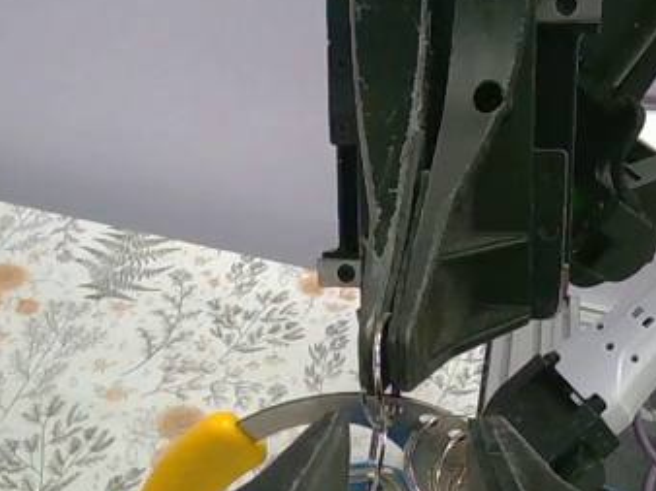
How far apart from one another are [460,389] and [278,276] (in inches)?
9.29

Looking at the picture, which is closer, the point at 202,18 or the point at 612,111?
the point at 612,111

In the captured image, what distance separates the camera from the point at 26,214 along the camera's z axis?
2.851 feet

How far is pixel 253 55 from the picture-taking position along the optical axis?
77.3 cm

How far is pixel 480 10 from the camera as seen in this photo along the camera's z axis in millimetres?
200

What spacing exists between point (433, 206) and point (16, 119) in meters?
0.805

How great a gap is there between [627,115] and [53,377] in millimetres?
537

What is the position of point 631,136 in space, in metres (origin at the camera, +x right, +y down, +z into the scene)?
(0.128, -0.046, 0.311)

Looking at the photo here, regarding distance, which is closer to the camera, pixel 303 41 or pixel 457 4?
pixel 457 4

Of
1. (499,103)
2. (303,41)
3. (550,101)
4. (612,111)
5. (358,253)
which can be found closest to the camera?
(499,103)

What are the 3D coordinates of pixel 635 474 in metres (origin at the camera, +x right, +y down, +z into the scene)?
(0.267, 0.198, 0.613)

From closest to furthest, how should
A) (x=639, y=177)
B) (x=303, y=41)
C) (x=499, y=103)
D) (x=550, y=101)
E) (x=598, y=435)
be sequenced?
(x=499, y=103), (x=550, y=101), (x=639, y=177), (x=598, y=435), (x=303, y=41)

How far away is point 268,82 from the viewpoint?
0.784 m

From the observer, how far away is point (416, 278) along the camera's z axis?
0.165 metres

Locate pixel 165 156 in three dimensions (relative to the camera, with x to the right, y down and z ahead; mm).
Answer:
(-172, -94, 860)

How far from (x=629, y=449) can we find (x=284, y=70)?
0.487m

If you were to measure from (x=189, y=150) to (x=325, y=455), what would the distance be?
759 millimetres

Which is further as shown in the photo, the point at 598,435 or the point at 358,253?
the point at 598,435

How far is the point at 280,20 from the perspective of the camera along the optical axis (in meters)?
0.747

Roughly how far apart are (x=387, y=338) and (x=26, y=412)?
557 millimetres

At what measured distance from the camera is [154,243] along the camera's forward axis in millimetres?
843

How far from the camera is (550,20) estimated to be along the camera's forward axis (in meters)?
0.214

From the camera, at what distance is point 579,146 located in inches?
12.36
